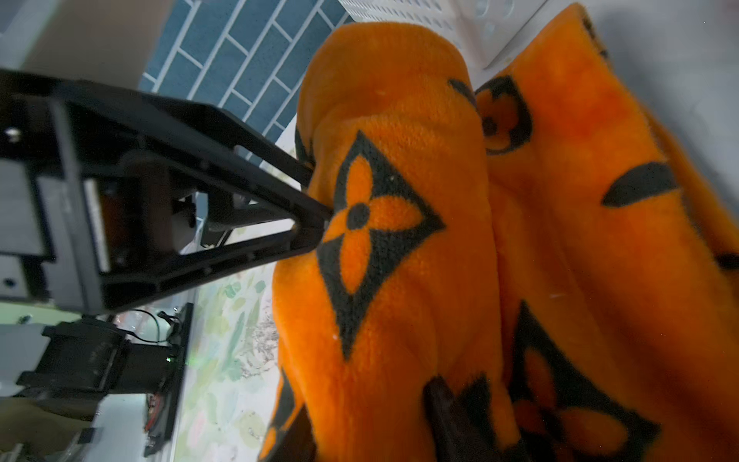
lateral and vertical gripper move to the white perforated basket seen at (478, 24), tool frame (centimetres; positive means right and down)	6.7, -12.8
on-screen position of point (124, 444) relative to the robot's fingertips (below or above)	below
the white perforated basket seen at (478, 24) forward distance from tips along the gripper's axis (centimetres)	14.5
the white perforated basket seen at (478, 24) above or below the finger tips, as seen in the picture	above
